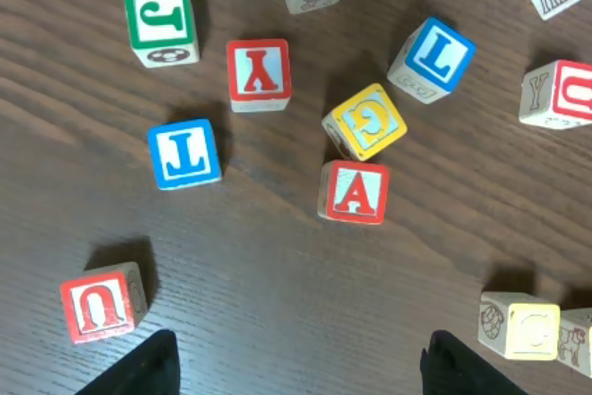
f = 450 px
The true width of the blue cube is 30 millimeters.
